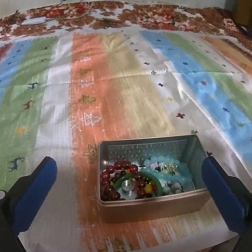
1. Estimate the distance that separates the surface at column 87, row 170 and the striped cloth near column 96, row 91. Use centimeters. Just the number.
21.7
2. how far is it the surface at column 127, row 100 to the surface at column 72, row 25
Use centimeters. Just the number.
65.5
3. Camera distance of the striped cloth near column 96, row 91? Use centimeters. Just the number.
42.7
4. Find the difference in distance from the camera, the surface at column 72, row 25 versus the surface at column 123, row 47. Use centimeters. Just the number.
16.6
